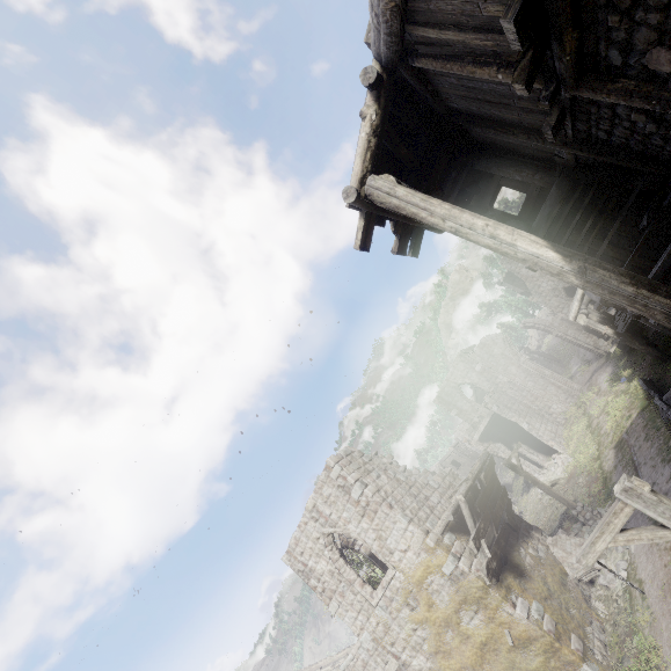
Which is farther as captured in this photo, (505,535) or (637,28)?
(505,535)

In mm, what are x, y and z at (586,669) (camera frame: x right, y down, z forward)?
(7676, 10144, 11051)

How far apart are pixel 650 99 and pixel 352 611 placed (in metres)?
18.5

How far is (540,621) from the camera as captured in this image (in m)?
12.0

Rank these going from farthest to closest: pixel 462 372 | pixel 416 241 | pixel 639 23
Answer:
1. pixel 462 372
2. pixel 416 241
3. pixel 639 23

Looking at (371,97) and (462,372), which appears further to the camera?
(462,372)

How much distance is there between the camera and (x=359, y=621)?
15.4 metres

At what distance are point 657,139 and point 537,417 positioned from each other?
30359 millimetres

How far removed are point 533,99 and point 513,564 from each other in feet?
50.8

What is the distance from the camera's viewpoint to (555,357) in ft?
162

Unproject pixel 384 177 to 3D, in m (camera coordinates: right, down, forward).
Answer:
(0.89, -2.81, 6.60)

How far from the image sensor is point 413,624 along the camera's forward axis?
1406cm

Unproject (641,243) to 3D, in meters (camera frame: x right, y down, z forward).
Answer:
(5.23, -1.56, 6.20)

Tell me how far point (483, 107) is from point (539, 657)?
52.0ft

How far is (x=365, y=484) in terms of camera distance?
15126mm

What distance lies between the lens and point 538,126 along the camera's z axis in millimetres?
6667

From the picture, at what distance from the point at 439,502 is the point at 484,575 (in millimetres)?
3699

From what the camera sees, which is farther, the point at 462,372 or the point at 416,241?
the point at 462,372

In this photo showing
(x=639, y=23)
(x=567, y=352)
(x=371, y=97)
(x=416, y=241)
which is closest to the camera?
(x=639, y=23)

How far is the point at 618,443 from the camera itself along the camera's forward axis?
19485 millimetres

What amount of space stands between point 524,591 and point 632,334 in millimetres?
16757

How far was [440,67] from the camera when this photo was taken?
5573mm

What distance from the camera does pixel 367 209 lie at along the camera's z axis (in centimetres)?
715
